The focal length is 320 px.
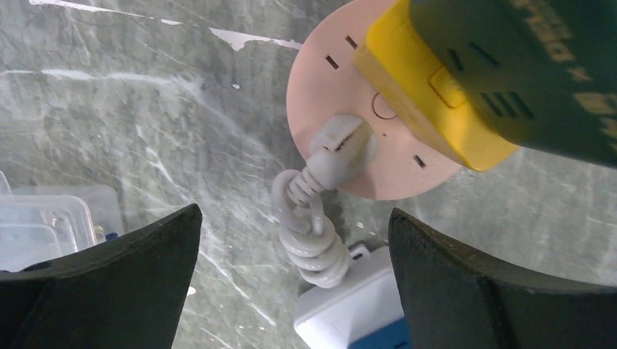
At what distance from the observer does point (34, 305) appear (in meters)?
0.06

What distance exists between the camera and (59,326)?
6.4 cm

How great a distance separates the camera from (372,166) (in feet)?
0.53

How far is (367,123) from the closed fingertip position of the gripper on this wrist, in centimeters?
5.6

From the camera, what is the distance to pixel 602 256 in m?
0.20

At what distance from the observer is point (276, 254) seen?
0.22m

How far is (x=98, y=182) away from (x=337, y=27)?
18.5 centimetres

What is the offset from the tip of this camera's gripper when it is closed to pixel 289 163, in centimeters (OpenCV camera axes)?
(-0.5, -2.5, 4.8)

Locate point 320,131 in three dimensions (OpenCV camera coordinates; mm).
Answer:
(6, -22, 152)

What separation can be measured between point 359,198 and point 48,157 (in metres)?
0.21

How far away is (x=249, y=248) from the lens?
0.711 ft

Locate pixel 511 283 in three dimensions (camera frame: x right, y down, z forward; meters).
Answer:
(0.041, 0.022, 0.063)

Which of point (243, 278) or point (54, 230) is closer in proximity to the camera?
point (54, 230)

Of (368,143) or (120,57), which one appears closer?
(368,143)

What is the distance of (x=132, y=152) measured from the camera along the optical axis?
0.671 ft

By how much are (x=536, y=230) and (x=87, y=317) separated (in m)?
0.23

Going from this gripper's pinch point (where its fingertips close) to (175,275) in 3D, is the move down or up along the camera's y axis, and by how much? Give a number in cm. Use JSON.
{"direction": "down", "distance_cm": 2.0}

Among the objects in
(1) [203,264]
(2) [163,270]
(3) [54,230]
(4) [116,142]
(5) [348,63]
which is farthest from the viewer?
(1) [203,264]

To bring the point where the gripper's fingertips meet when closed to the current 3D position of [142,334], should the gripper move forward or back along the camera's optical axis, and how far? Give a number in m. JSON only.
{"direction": "back", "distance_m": 0.053}

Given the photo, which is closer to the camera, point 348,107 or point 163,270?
point 163,270

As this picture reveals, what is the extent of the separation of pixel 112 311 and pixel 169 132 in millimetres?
138

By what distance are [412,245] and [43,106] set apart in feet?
0.78

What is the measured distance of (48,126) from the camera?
20.4cm

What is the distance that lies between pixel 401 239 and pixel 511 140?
5.7cm

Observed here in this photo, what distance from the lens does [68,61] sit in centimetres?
19.1

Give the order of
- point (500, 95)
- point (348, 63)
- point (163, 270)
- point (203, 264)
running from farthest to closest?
point (203, 264) > point (348, 63) > point (163, 270) > point (500, 95)

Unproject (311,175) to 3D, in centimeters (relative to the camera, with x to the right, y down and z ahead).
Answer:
(0.2, 0.0, 14.3)
